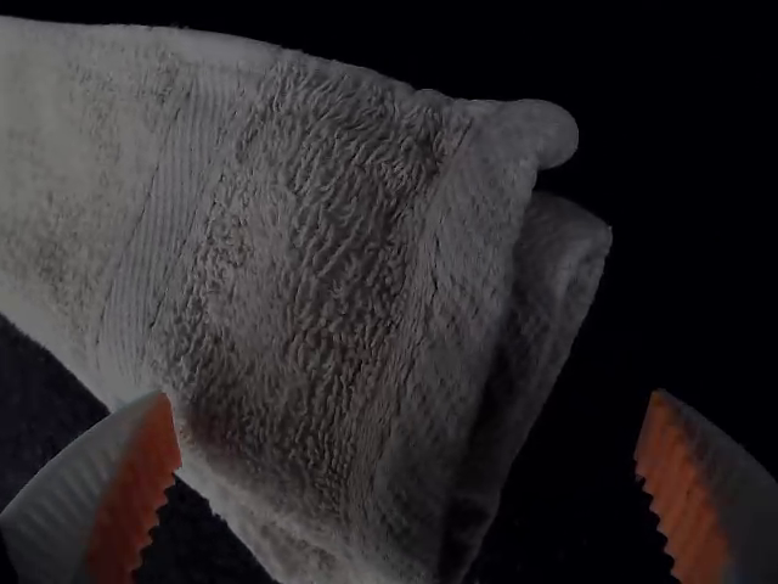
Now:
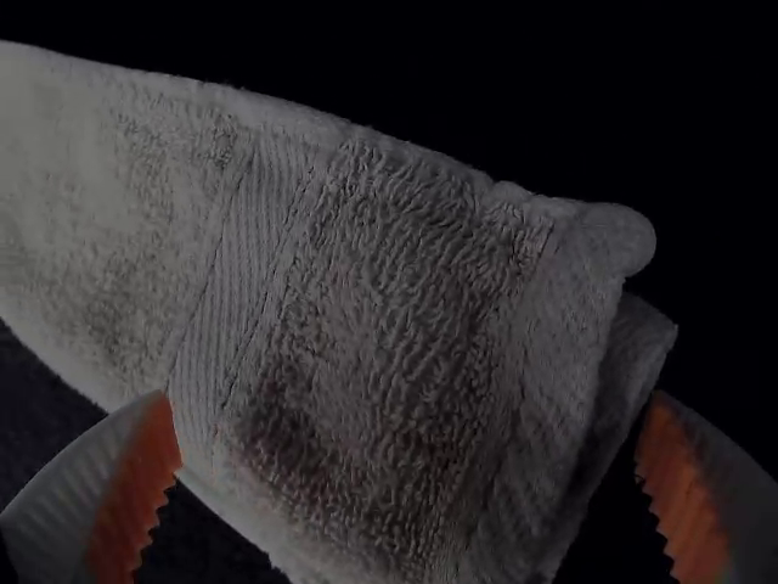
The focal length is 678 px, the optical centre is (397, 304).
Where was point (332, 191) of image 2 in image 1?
[259, 110]
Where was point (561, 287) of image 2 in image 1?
[472, 175]
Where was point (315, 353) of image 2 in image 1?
[236, 265]
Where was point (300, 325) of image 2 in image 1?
[224, 239]
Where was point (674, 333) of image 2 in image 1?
[608, 235]
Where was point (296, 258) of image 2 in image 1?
[222, 175]
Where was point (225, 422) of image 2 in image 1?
[152, 342]
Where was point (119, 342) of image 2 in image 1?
[64, 279]
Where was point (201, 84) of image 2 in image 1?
[149, 29]
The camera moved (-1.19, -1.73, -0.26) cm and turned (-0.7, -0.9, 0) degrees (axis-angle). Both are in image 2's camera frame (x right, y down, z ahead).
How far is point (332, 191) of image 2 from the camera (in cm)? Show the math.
In image 1: (259, 110)
Lens distortion: too large to triangulate
Depth by eye ≈ 12.2 cm
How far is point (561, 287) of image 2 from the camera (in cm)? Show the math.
In image 1: (472, 175)
Lens distortion: small
With the camera's turn undone = (472, 175) rotated by (0.7, 0.9, 0) degrees = (483, 166)
Parallax in y = 166 - 287 = -121 px
Pixels from centre = 166 - 304 = -138 px
Depth = (focal length × move down - pixels from centre × move ahead) / parallax = (678 × (-1.73) - (-138) × (-0.26)) / (-121) = (-1172.94 - 35.88) / (-121) = -1208.82 / (-121) = 10.0 cm
